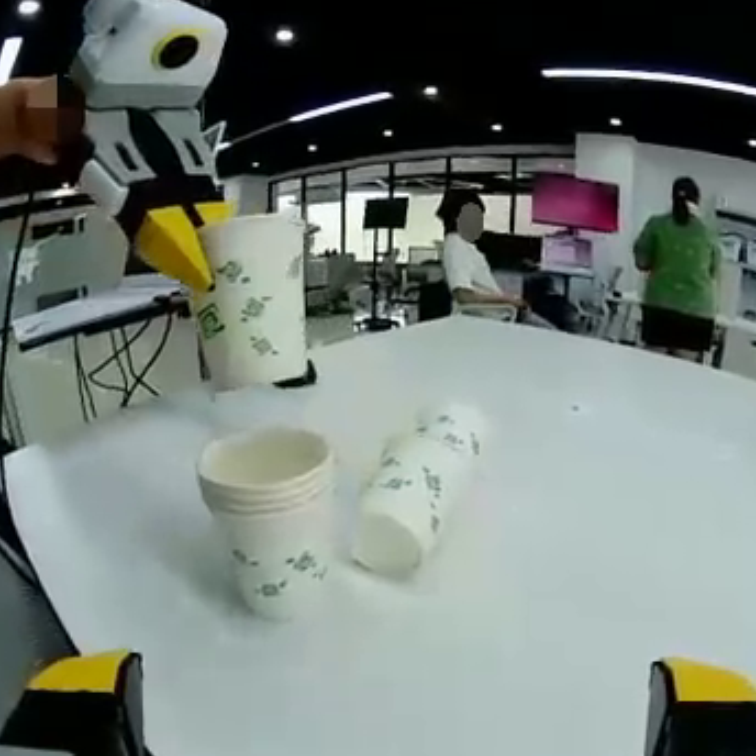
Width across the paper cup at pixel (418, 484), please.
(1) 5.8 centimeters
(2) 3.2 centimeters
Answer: (1)
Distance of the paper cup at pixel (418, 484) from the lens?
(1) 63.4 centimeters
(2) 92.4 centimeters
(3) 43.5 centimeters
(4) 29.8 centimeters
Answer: (4)
